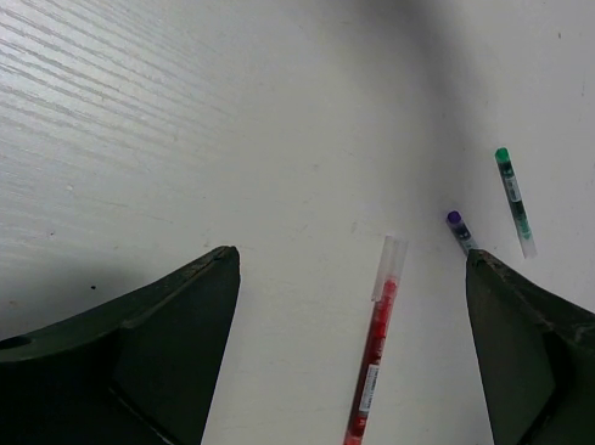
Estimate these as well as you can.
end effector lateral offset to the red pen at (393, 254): Right by 0.9 inches.
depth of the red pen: 12.6 inches.
